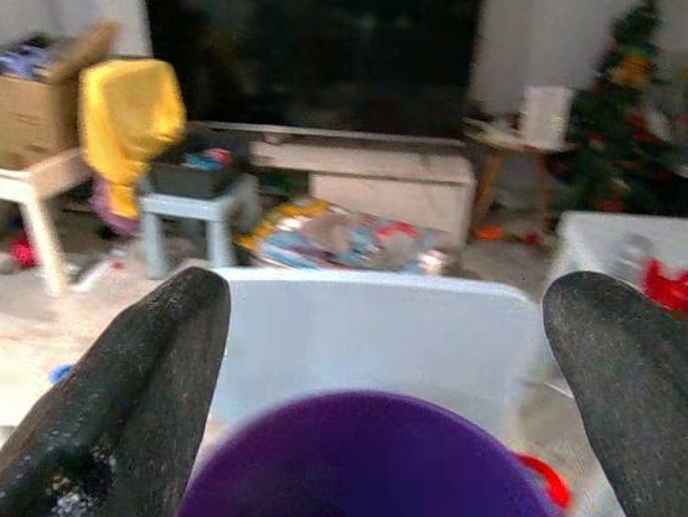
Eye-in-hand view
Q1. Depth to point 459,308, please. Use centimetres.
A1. 52.1 centimetres

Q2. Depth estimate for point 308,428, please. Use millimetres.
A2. 432 millimetres

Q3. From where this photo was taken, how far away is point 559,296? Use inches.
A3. 3.7 inches

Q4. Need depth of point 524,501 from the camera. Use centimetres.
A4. 38.9 centimetres

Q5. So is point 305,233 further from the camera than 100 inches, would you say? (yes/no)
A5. no

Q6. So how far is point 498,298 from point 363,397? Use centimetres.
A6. 18.3 centimetres

